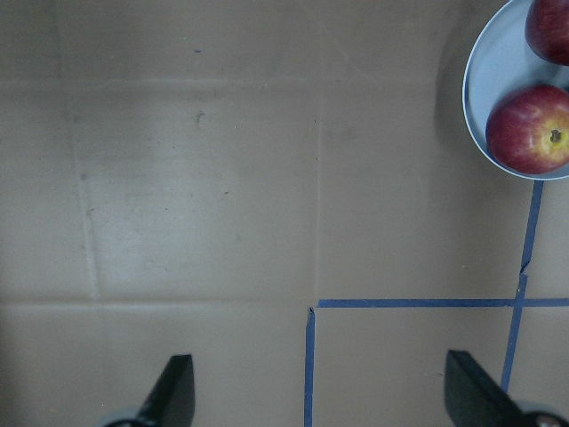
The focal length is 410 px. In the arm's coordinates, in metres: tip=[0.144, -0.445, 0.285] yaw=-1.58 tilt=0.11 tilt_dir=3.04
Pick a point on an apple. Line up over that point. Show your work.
Apple: at (528, 120)
Going straight down, the gripper lands at: (301, 214)
Error right in the picture ≈ 0.192 m
Error up in the picture ≈ 0.094 m
Picture right, in the arm's axes = (cos(yaw), sin(yaw)) = (cos(-1.58), sin(-1.58)) = (-0.009, -1.000)
Picture up, in the arm's axes = (-sin(yaw), cos(yaw)) = (1.000, -0.009)
Move = error right × picture right + error up × picture up = 0.192 × (-0.009, -1.000) + 0.094 × (1.000, -0.009) = (0.092, -0.193) m
Target = tip + move = (0.144, -0.445) + (0.092, -0.193) = (0.236, -0.638) m
Distance to move = √(0.092² + (-0.193)²) = 0.214 m
Lined up already (within 0.02 m)? 0.214 ≥ 0.02, so no
